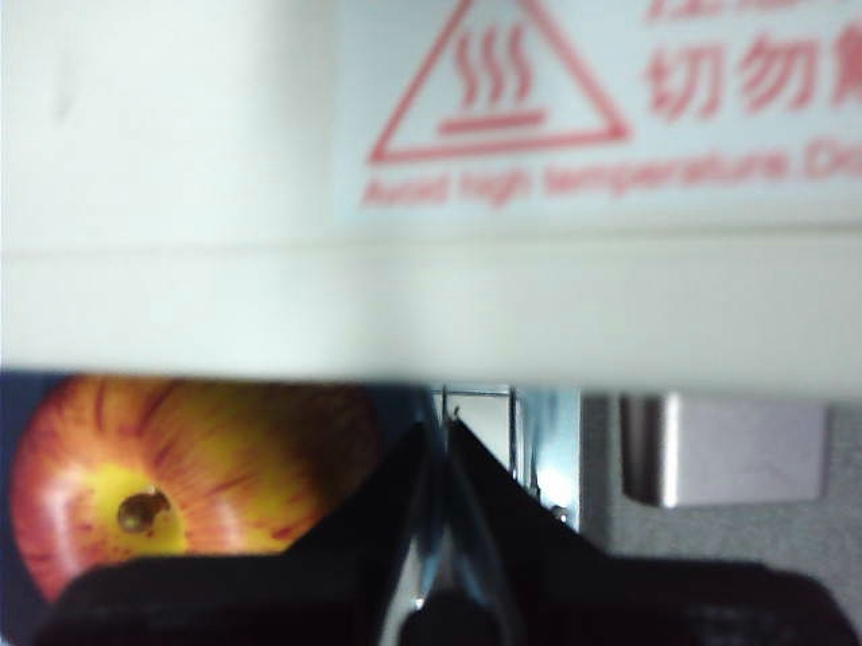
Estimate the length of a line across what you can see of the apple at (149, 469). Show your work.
Physical span ~ 7.1 cm
Endpoints: (11, 499), (373, 421)
Span in the image = sqrt((373 - 11)**2 + (499 - 421)**2) = 370 px
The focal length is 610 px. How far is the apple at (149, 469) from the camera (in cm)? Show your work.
Depth = focal length * physical span / span in the image = 610 * 7.1 / 370 = 11.7 cm
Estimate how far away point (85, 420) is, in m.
0.11
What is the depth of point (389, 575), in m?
0.08
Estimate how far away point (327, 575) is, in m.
0.06
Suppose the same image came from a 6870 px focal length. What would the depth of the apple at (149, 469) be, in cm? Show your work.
Depth = focal length * physical span / span in the image = 6870 * 7.1 / 370 = 131.8 cm
